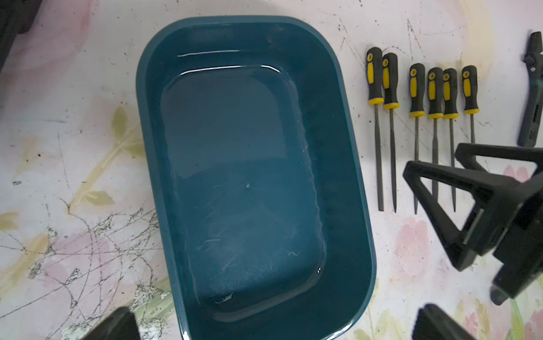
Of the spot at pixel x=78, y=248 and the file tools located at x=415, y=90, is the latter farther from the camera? Yep.
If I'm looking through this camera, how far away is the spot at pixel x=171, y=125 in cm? 25.7 centimeters.
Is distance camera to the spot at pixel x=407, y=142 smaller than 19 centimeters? Nope.
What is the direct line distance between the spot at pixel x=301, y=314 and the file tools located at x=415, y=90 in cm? 27.7 centimeters.
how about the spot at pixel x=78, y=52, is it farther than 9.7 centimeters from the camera Yep.
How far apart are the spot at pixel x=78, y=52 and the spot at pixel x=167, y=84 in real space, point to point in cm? 7.2 centimeters.
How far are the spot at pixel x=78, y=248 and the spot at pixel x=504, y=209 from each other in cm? 29.9 centimeters.
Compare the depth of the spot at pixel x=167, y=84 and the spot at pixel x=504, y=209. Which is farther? The spot at pixel x=167, y=84.
